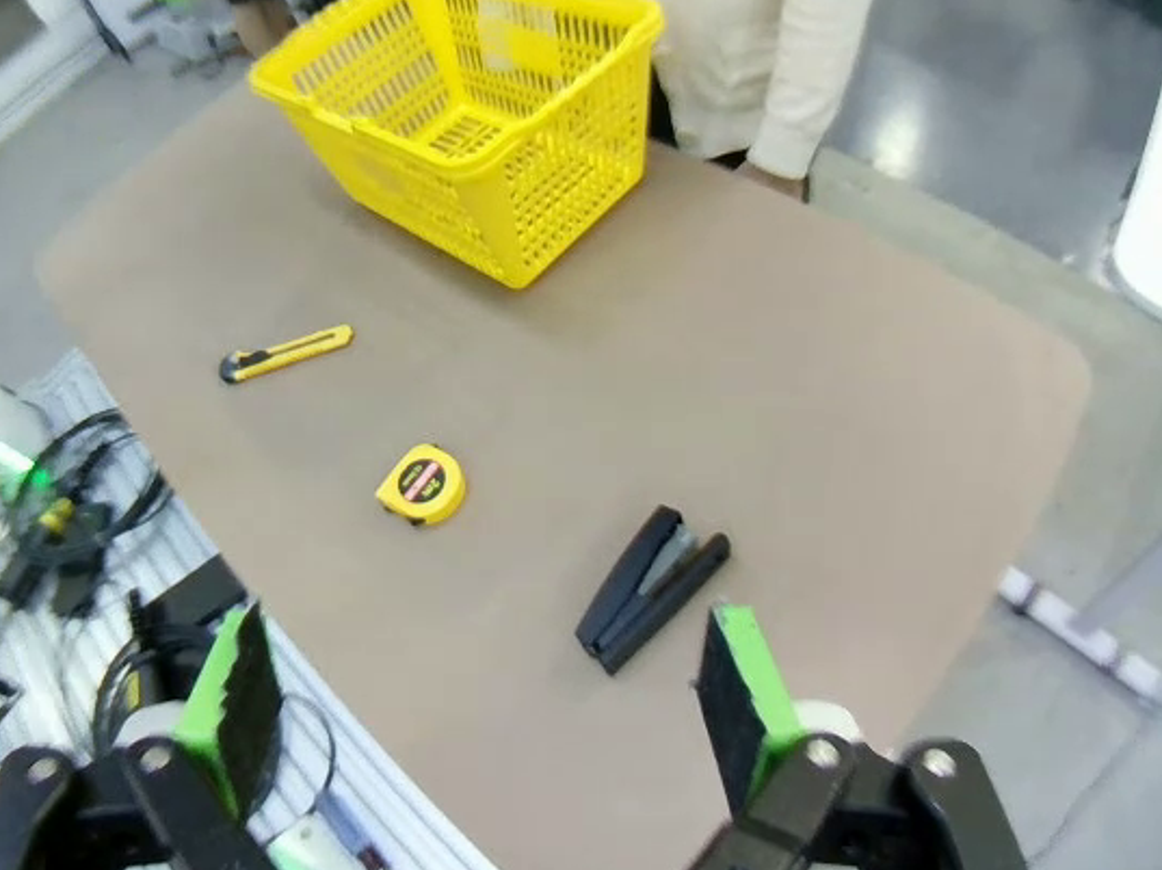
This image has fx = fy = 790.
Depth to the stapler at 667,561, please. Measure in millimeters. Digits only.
515

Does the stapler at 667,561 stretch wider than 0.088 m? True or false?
False.

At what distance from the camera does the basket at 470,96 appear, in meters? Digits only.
0.890

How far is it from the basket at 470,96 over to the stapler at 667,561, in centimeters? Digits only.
60.9

